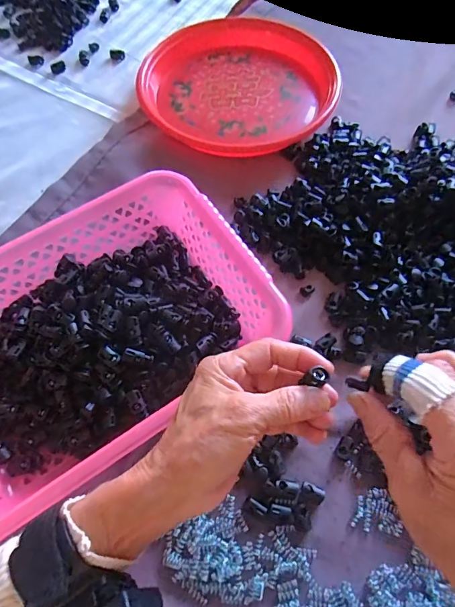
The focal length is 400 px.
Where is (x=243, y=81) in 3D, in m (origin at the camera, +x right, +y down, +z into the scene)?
(0.023, -0.306, 0.545)

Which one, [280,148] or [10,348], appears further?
[280,148]

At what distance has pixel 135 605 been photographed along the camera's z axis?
21.3 cm

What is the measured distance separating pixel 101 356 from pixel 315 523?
23.2 cm

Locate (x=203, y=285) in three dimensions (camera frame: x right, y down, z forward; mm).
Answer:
(-26, -19, 416)

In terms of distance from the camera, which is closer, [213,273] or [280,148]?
[213,273]

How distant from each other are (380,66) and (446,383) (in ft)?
1.781

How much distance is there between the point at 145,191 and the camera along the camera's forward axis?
394 millimetres

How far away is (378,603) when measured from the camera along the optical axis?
12.13 inches

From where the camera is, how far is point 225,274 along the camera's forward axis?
1.262ft

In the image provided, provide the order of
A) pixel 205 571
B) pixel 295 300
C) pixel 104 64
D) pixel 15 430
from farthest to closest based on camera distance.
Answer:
pixel 104 64, pixel 295 300, pixel 15 430, pixel 205 571

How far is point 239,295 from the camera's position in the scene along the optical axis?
37.6 centimetres

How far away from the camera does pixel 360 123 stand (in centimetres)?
52.2

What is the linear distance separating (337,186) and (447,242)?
0.133 meters

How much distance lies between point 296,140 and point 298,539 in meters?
0.435

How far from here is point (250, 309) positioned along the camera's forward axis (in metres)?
0.370

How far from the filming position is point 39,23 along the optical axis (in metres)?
0.593

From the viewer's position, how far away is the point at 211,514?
0.334m

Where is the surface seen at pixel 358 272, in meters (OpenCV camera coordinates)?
(0.136, -0.032, 0.411)

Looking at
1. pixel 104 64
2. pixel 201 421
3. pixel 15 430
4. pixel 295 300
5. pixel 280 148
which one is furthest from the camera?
pixel 104 64

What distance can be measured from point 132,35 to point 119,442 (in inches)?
23.56

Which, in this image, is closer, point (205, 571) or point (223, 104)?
point (205, 571)

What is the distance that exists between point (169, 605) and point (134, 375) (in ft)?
0.595
